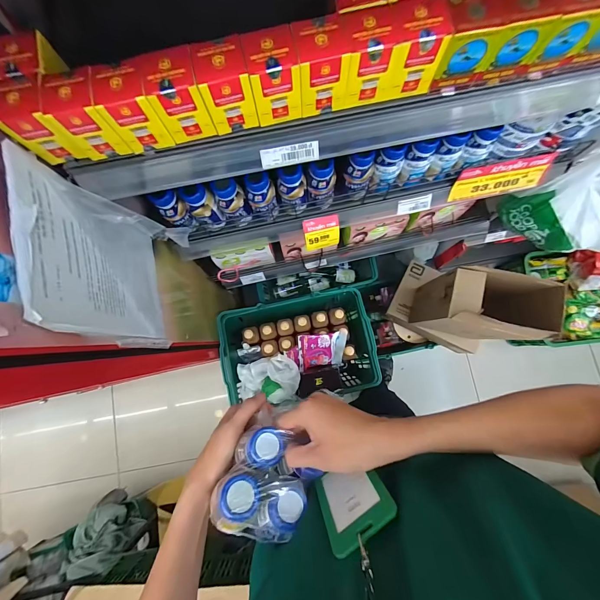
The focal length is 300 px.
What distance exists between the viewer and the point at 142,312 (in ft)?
1.632

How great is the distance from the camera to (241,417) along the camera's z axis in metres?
0.391

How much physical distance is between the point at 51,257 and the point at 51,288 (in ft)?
0.125

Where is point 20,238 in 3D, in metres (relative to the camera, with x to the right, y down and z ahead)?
(-0.285, -0.062, 0.302)

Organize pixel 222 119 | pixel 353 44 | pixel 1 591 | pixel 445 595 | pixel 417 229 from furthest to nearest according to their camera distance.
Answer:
1. pixel 1 591
2. pixel 417 229
3. pixel 222 119
4. pixel 353 44
5. pixel 445 595

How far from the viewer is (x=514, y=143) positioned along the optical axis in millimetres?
562

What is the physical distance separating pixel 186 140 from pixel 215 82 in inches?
3.40

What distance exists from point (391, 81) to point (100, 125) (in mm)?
335

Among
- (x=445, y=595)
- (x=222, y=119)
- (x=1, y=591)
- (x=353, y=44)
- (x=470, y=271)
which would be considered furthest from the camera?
(x=1, y=591)

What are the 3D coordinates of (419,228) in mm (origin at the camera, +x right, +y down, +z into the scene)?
(368, -221, 912)

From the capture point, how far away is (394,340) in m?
1.370

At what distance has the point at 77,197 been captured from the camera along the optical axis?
1.323 feet

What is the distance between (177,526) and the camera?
0.354 metres

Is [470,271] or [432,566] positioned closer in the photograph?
[432,566]

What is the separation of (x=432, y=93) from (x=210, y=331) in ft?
2.352

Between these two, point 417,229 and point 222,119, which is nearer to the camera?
point 222,119

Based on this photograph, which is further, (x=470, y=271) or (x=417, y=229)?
(x=417, y=229)

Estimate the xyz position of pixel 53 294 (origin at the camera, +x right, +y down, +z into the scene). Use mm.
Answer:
(-268, -6, 322)

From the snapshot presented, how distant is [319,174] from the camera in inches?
21.38

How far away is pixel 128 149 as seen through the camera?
363 millimetres

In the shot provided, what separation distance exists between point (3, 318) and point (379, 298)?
1222mm

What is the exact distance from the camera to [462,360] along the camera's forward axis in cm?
144.2

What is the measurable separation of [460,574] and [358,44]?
46.4 centimetres
